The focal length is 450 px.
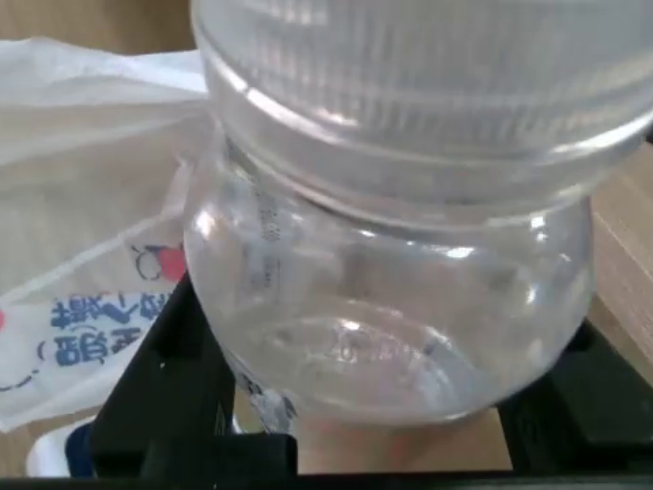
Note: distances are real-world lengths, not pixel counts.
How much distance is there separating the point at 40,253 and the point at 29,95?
11.8 cm

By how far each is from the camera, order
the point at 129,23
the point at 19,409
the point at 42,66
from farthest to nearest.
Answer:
the point at 129,23 → the point at 42,66 → the point at 19,409

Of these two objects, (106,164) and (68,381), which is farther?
(106,164)

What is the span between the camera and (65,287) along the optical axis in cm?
33.2

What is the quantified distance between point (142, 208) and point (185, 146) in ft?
0.23

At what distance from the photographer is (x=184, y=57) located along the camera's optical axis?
32.5 centimetres

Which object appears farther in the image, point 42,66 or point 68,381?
point 42,66

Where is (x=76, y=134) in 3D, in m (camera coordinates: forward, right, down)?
(0.357, -0.205, -0.091)

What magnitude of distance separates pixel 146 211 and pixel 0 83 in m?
0.15

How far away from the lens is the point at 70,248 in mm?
352

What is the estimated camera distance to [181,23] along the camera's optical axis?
0.60m

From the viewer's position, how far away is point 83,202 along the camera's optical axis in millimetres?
375

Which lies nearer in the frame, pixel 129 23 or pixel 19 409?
pixel 19 409

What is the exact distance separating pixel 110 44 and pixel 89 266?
0.31 meters

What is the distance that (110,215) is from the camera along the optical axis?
38.3 cm

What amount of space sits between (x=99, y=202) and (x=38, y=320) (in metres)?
0.12

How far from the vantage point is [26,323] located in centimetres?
30.6

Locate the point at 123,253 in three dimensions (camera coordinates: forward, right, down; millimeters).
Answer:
(370, -172, 7)

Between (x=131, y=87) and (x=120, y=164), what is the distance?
0.285 ft

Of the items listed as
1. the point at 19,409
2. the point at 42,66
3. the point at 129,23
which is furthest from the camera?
the point at 129,23

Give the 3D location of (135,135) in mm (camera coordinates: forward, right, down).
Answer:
(383, -167, -96)

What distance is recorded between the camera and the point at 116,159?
39.2 cm

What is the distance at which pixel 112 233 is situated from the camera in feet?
1.23
